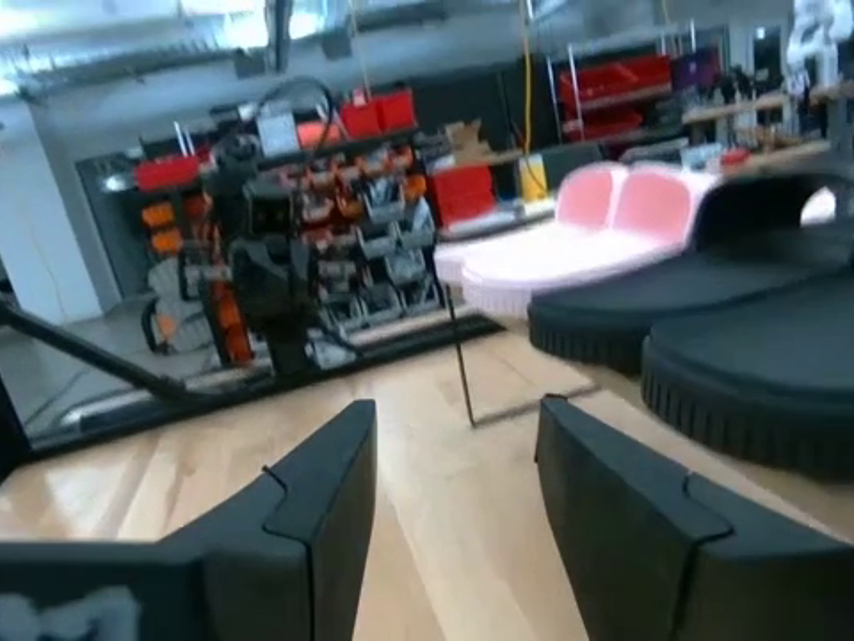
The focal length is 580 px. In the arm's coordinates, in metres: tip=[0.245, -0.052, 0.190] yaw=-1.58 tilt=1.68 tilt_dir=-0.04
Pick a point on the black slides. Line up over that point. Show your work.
Black slides: at (789, 348)
Going straight down, the gripper lands at: (482, 552)
Error right in the picture ≈ 0.103 m
Error up in the picture ≈ 0.062 m
Picture right, in the arm's axes = (cos(yaw), sin(yaw)) = (cos(-1.58), sin(-1.58)) = (-0.009, -1.000)
Picture up, in the arm's axes = (-sin(yaw), cos(yaw)) = (1.000, -0.009)
Move = error right × picture right + error up × picture up = 0.103 × (-0.009, -1.000) + 0.062 × (1.000, -0.009) = (0.061, -0.104) m
New position = tip + move = (0.245, -0.052) + (0.061, -0.104) = (0.306, -0.156) m
Length of the move = √(0.061² + (-0.104)²) = 0.121 m
Lined up already (within 0.02 m)? 0.121 ≥ 0.02, so no
